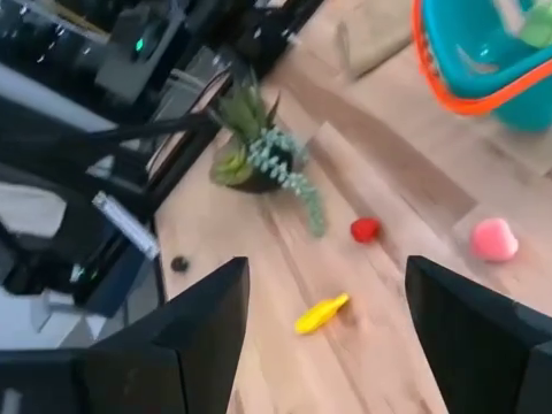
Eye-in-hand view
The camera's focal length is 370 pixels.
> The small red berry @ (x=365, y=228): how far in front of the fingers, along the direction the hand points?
The small red berry @ (x=365, y=228): 225 mm.
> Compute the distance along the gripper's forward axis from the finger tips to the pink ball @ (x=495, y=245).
About 137 mm, forward only.
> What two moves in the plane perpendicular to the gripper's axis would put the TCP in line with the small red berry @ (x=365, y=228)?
Move 52 mm right and 85 mm down.
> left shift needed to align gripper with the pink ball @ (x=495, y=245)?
Nope
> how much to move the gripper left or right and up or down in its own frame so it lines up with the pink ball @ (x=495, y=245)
The gripper should go 127 mm right and 60 mm down.
